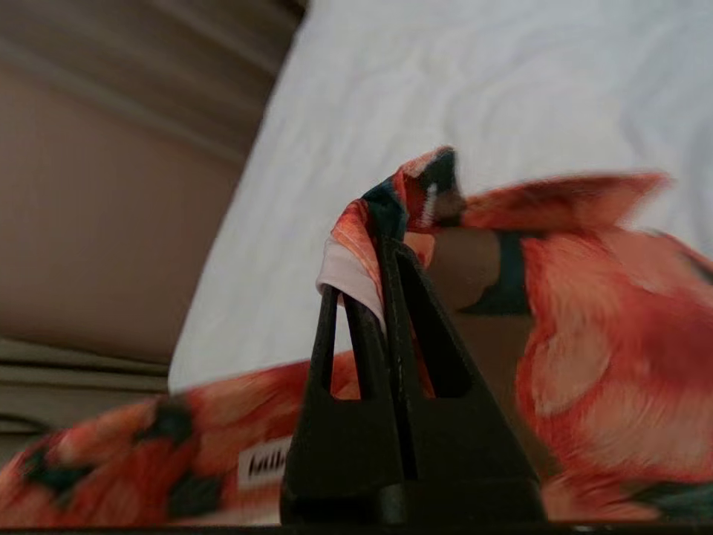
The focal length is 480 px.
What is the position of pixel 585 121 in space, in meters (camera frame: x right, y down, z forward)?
(0.199, -0.127, 0.423)

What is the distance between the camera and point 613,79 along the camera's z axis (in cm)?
41.4

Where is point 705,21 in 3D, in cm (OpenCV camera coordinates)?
(26.6, -18.9, 37.4)

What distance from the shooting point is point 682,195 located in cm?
35.6

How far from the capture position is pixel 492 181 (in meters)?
0.475

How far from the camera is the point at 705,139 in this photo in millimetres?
355

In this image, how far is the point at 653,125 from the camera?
383 mm

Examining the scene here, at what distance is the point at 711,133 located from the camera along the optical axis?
353 mm

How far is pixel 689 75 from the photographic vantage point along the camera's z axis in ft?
1.222

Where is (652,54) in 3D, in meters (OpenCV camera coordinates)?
(0.241, -0.174, 0.396)

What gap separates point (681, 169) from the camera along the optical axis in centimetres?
36.1

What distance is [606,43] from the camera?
42.6cm
